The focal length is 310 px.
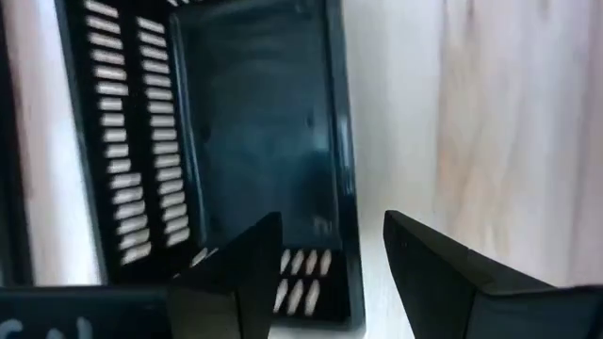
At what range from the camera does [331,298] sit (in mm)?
140

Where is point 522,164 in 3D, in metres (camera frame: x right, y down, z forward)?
(0.095, -0.004, 0.132)

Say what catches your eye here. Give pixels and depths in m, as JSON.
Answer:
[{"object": "slatted light-wood tabletop", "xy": [490, 112], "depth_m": 0.133}, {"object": "black slotted plastic basket", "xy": [244, 122], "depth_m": 0.165}]

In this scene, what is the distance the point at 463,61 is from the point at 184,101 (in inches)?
5.67

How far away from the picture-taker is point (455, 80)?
5.31 inches

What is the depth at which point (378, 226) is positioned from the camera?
153 millimetres

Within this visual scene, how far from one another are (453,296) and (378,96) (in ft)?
0.334

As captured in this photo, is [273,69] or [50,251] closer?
[273,69]

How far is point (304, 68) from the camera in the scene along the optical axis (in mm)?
153

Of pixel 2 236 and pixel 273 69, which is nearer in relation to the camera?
pixel 273 69

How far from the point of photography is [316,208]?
159 millimetres

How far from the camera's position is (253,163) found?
6.54 inches

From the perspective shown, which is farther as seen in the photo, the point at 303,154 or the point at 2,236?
the point at 2,236

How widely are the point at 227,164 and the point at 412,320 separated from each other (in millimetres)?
122

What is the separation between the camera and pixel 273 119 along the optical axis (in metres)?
0.160

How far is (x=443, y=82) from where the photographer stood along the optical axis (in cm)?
13.6

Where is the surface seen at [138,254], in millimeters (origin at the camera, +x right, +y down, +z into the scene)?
(-80, 39, 145)

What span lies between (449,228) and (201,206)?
0.134m
